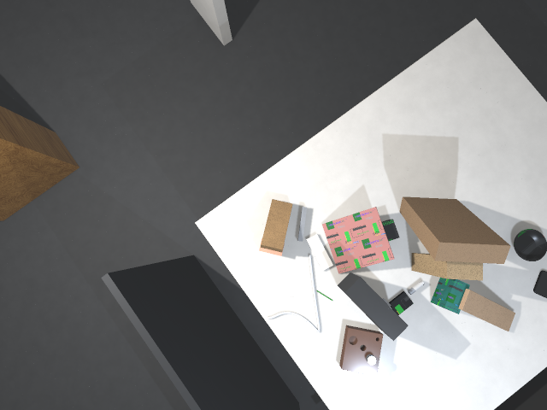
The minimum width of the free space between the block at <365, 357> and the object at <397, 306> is 67 millimeters.
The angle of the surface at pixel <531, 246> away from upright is 89 degrees.
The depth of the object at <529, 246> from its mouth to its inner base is 20 millimeters.
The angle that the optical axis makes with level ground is 85 degrees.
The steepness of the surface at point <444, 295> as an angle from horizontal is 89 degrees.
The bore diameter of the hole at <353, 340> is 24 millimeters.
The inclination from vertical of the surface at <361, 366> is 90 degrees.
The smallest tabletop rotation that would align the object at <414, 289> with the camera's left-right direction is 37 degrees.
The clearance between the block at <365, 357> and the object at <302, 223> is 267 millimeters.
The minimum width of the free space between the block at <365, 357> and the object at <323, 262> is 167 millimeters.
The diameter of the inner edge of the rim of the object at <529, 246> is 88 millimeters.
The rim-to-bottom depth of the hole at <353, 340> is 9 millimeters.
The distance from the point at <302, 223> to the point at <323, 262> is 127 millimeters.
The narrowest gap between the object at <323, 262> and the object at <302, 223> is 10 millimeters.
